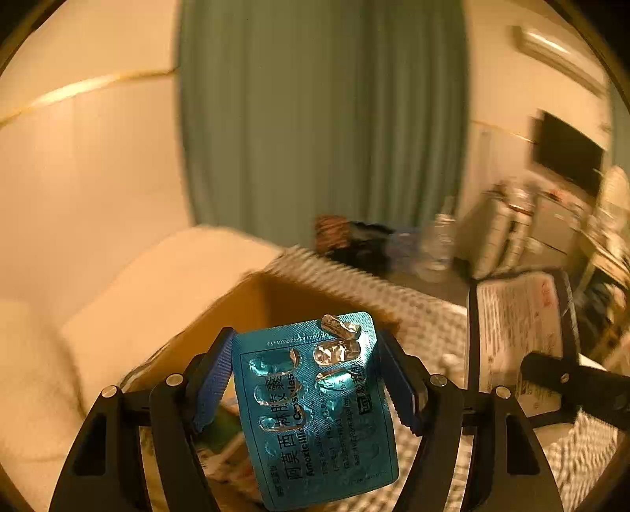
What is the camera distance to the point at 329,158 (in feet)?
5.262

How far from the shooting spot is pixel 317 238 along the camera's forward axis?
170.6 cm

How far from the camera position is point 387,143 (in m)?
1.757

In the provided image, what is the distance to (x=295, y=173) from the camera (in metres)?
1.285

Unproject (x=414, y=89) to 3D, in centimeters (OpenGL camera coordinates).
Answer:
(86.0, 143.7, -139.0)

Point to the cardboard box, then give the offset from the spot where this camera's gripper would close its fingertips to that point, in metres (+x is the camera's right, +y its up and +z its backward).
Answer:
[275,299], offset (-0.046, -0.010, -0.233)

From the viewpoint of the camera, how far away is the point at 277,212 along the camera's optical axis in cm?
126.8

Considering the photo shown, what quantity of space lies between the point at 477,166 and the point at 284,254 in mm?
1738

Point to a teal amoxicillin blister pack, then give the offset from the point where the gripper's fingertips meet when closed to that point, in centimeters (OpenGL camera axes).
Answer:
[315, 409], offset (0.4, -2.5, 3.9)

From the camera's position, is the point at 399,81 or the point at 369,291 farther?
the point at 399,81

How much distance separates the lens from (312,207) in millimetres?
1539

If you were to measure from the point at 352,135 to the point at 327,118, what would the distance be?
442 millimetres

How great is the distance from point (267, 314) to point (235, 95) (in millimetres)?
898

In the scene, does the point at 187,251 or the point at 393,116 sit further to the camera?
the point at 393,116

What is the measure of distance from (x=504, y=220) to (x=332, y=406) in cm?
165.4

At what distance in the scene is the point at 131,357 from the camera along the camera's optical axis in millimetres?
366

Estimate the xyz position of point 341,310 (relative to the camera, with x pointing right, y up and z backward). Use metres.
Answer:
(0.046, -0.052, -0.306)

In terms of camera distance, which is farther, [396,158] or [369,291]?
[396,158]

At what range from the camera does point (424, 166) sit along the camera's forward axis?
1687mm
